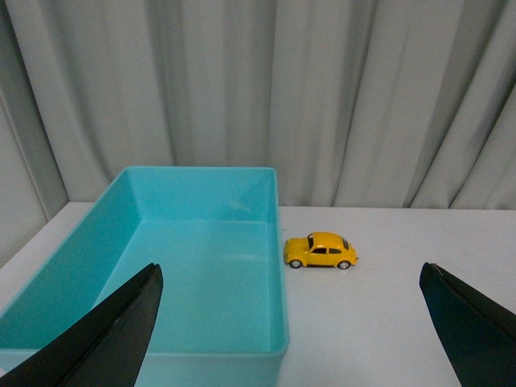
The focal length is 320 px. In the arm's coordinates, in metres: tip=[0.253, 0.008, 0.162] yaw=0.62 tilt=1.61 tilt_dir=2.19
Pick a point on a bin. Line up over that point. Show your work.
Bin: pixel (201, 274)
Where the gripper would land: below the picture
Offset right in the picture: about -0.082 m
Offset up in the picture: about 0.267 m
Picture right, in the arm's axes = (cos(yaw), sin(yaw)) = (cos(0.62), sin(0.62)) = (0.814, 0.581)
Picture up, in the arm's axes = (-sin(yaw), cos(yaw)) = (-0.581, 0.814)
Move = offset right * picture right + offset up * picture up = -0.082 * (0.814, 0.581) + 0.267 * (-0.581, 0.814) = (-0.222, 0.170) m
New position = tip + move = (0.253, 0.008) + (-0.222, 0.170) = (0.031, 0.178) m
Length of the move = sqrt((-0.222)^2 + 0.170^2) = 0.280 m
Already lined up (within 0.02 m)? 0.280 >= 0.02, so no
